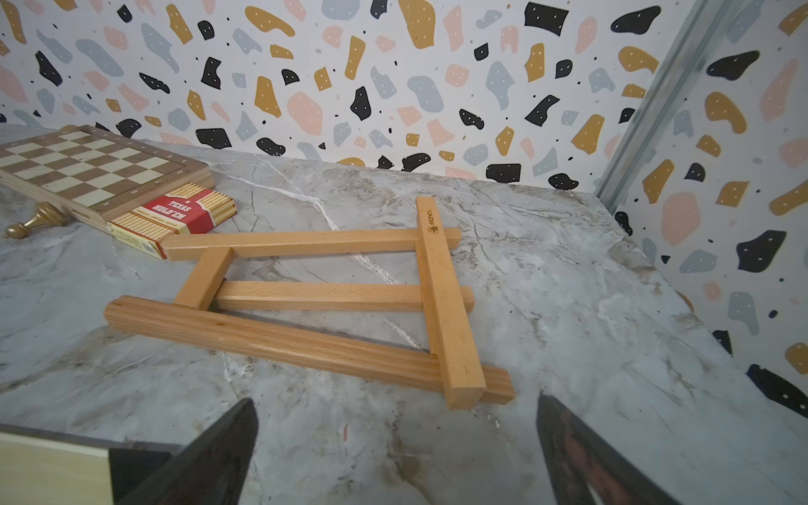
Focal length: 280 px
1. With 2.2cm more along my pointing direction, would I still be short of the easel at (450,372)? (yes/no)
yes
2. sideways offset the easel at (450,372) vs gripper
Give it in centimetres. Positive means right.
2.9
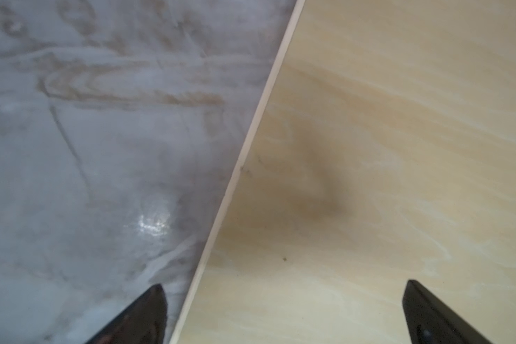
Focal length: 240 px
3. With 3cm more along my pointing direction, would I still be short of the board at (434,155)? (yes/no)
yes
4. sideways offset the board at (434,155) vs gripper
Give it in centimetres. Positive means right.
8.7
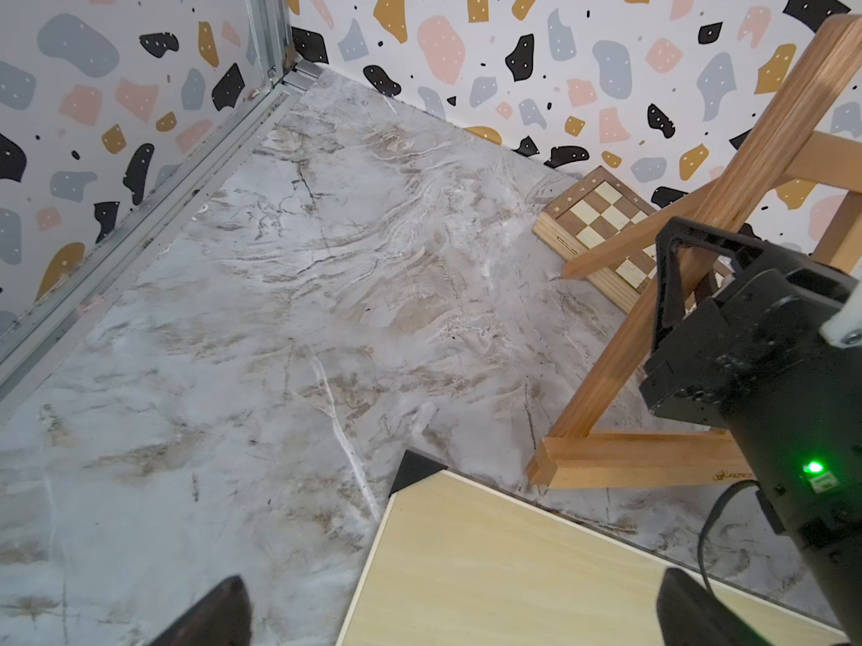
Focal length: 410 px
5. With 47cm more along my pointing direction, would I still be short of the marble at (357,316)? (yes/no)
no
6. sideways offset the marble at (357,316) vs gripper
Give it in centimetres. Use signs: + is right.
-8.4
